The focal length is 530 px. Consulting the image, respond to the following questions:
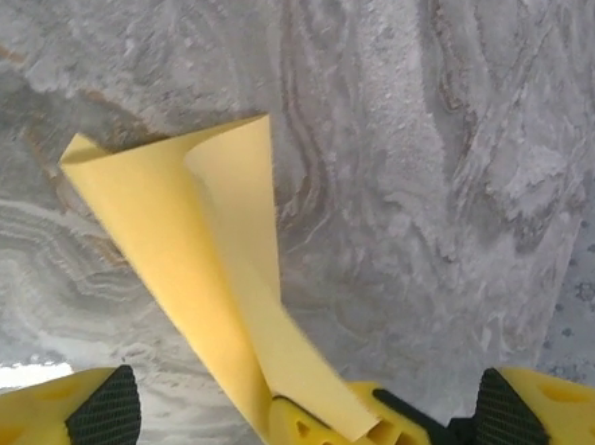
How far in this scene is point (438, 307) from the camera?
0.379 m

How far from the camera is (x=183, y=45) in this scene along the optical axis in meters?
0.167

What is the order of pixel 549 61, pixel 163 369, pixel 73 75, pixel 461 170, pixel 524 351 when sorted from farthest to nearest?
pixel 524 351 > pixel 549 61 > pixel 461 170 > pixel 163 369 > pixel 73 75

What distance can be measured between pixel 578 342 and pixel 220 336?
2.002 feet

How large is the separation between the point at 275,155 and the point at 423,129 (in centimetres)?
11.9

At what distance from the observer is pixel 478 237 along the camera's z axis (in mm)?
403

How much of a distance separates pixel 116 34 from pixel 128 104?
0.021 metres

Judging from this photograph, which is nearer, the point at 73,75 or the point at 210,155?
the point at 73,75

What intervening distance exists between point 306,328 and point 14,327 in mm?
141

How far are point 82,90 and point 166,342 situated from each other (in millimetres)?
96

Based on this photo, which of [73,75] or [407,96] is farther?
[407,96]

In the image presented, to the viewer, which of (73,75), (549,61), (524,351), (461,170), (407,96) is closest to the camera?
(73,75)

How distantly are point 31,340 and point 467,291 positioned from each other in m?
0.334

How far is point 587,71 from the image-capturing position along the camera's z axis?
0.507 m

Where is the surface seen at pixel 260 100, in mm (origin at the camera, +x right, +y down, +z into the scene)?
(-14, -46, 198)

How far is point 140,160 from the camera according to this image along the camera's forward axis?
162mm

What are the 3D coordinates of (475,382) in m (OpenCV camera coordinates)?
(0.165, 0.148, 0.492)

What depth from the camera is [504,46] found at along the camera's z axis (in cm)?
34.7

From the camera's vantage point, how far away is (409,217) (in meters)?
0.311

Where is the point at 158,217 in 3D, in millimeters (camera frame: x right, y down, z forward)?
(-45, -2, 171)

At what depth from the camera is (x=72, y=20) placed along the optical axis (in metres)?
0.139

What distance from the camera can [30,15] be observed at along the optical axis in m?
0.131

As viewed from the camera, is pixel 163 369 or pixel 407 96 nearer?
pixel 163 369
